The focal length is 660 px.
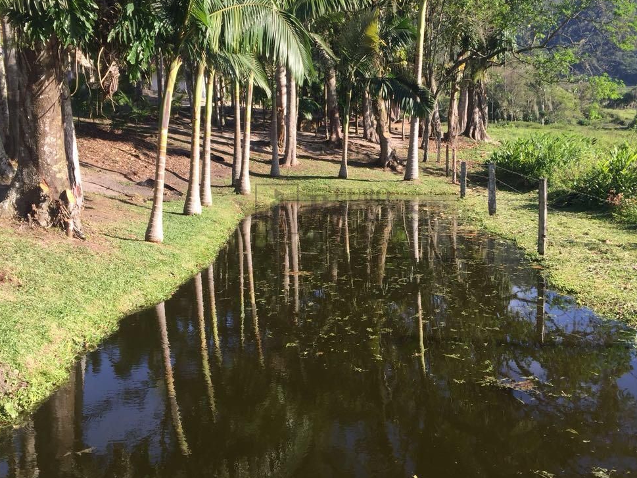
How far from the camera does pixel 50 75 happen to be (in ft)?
37.9

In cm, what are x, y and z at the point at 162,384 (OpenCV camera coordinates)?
(-162, 151, 696)

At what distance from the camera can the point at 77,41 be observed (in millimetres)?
10502

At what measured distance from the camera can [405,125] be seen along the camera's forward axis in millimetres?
52618

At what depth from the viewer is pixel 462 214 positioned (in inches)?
752

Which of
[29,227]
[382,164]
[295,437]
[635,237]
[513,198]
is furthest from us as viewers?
[382,164]

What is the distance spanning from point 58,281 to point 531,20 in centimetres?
2682

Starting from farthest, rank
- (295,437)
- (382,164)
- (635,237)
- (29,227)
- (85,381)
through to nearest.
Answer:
1. (382,164)
2. (635,237)
3. (29,227)
4. (85,381)
5. (295,437)

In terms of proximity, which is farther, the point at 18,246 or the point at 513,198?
the point at 513,198

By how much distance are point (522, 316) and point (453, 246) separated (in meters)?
5.25

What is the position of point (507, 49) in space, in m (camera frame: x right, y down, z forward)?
(8.23, -8.26, 28.26)

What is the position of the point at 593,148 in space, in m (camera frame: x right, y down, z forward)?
(11.84, -3.90, 27.91)

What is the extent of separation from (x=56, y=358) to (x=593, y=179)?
667 inches

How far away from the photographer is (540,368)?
23.8 feet

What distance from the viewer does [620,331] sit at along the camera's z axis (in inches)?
328

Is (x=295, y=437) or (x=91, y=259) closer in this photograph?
(x=295, y=437)

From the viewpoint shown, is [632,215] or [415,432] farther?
[632,215]

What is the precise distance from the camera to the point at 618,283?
34.0ft

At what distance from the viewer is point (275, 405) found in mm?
6390

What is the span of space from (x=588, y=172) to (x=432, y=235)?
768 cm

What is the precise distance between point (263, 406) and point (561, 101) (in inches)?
2872

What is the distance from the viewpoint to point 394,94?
25.4 meters

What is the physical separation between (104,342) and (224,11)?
661 centimetres
